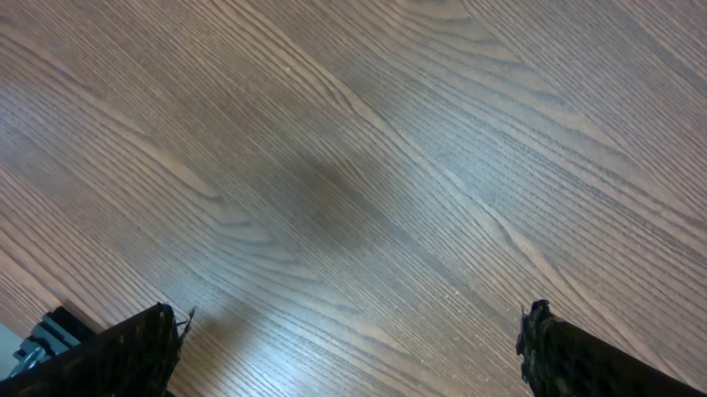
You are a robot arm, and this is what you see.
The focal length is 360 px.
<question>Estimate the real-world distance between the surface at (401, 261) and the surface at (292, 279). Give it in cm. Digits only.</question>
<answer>11.1</answer>
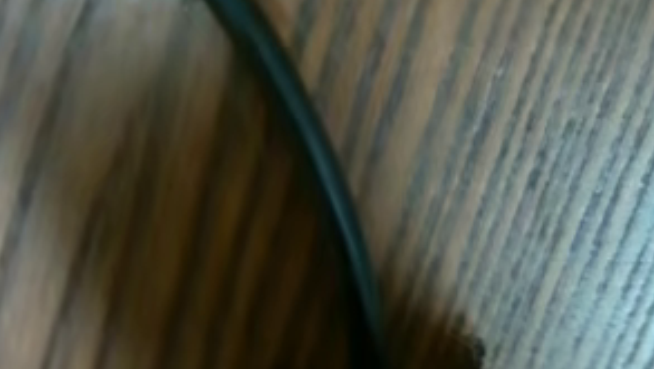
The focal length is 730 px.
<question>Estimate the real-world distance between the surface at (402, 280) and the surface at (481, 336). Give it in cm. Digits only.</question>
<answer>1.3</answer>
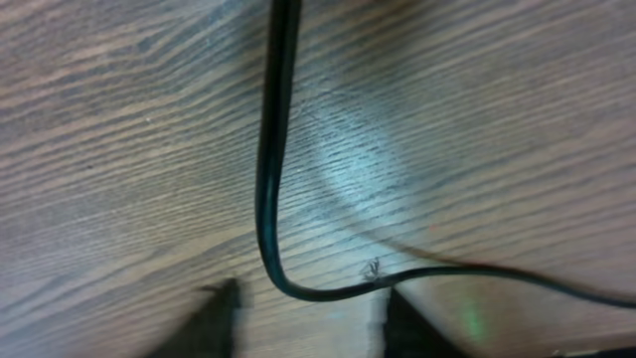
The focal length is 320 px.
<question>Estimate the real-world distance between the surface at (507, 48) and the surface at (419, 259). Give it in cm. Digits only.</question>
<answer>11.1</answer>
